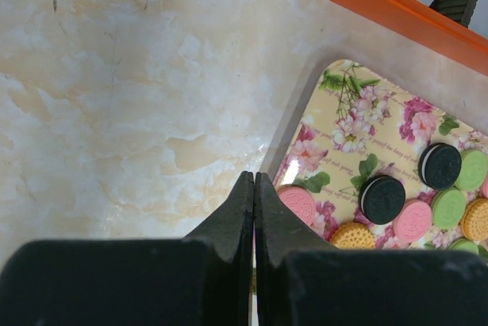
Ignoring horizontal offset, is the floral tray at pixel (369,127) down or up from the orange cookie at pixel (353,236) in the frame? Up
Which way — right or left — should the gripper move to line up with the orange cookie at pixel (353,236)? Right
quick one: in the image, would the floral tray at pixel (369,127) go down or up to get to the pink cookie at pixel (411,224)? Down
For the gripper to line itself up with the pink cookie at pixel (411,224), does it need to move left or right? Right
